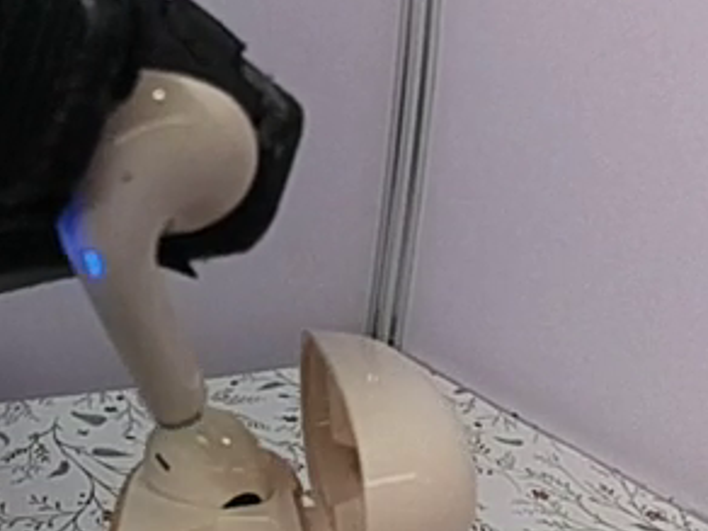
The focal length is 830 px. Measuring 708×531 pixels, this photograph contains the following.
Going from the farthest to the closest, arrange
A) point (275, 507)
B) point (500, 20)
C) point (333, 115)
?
point (333, 115) → point (500, 20) → point (275, 507)

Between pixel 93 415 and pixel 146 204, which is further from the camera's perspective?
pixel 93 415

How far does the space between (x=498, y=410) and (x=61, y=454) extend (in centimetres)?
39.9

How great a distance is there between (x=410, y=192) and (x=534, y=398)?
0.874 ft

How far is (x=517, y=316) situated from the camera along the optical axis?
0.793 meters

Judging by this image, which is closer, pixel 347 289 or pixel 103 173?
pixel 103 173

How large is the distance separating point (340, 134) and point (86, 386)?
366mm

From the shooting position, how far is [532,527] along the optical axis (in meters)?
0.574

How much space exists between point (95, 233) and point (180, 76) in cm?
1.4

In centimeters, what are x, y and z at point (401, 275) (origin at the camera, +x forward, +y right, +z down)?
(92.6, 5.3, 1.1)

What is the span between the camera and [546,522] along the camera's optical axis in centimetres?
58.1

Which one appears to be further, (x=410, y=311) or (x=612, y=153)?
(x=410, y=311)

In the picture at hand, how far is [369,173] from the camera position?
35.36 inches

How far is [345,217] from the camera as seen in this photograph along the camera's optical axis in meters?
0.893

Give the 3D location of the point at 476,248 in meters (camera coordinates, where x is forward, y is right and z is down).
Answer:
(0.836, 0.124, -0.016)

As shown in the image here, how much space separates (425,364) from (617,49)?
0.392 metres

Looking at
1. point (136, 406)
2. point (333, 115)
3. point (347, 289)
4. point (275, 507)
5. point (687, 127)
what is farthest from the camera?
point (347, 289)

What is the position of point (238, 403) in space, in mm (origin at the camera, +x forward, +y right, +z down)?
(719, -100, 122)

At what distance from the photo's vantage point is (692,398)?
0.637 metres

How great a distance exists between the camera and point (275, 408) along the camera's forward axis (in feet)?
2.349

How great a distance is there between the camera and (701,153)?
62.2 cm

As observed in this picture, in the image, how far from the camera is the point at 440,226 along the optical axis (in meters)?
0.877

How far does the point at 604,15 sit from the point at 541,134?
12.7cm
